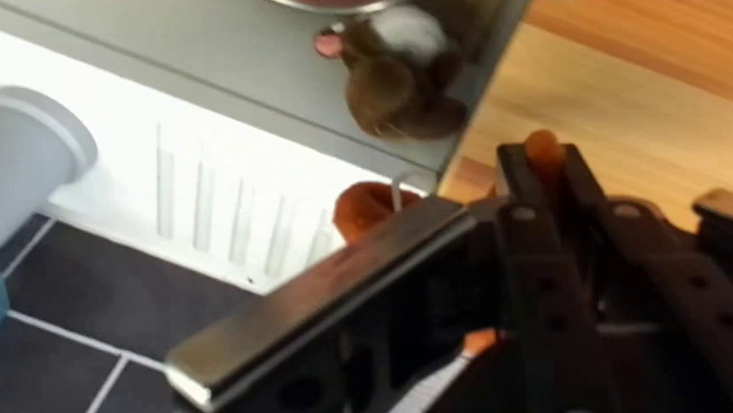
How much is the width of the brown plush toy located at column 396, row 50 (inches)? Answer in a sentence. A gripper closing on the brown plush toy located at column 396, row 50 needs an opening of about 1.8 inches.
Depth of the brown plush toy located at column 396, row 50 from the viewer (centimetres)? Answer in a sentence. The z-distance from the camera to the brown plush toy located at column 396, row 50 is 23.3 centimetres.
